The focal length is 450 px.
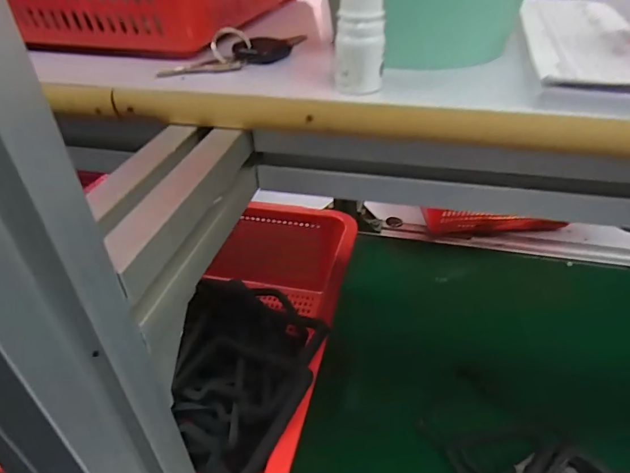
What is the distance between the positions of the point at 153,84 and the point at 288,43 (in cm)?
8.3

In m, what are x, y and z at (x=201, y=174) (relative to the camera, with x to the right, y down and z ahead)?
(-0.047, -0.025, 0.185)

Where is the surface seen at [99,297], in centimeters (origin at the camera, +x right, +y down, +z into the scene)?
(-6.4, 1.8, 13.3)

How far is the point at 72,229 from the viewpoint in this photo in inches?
4.67

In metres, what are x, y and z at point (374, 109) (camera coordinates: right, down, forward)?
(0.026, -0.056, 0.198)

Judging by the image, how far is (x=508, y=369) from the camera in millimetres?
788

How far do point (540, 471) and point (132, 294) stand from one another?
0.412 m

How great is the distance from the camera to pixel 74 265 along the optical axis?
121mm

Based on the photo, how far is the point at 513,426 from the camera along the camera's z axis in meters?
0.763

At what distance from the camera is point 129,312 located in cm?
14.7

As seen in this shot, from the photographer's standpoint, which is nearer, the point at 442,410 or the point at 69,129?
the point at 69,129

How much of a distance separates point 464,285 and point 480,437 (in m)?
0.262

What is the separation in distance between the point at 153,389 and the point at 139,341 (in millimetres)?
26

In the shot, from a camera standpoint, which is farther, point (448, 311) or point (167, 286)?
point (448, 311)

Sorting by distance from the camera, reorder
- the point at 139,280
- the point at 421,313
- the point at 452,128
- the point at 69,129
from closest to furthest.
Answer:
the point at 139,280
the point at 452,128
the point at 69,129
the point at 421,313

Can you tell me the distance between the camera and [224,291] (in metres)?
0.591

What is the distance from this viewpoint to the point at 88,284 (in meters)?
0.127

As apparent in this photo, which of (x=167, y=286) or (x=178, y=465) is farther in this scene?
(x=178, y=465)

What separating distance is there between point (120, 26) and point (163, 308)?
6.66 inches

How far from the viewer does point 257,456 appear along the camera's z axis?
1.133 feet

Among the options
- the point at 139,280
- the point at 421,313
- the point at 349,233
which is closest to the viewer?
the point at 139,280

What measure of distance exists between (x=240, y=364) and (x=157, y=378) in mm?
295

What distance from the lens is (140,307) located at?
153 millimetres
